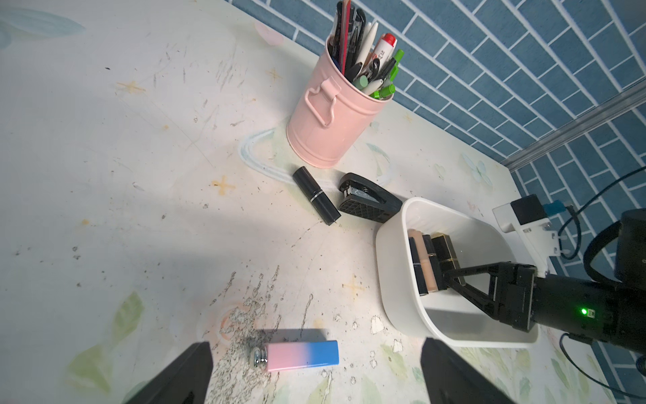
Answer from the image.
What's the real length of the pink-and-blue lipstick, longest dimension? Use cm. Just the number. 8.0
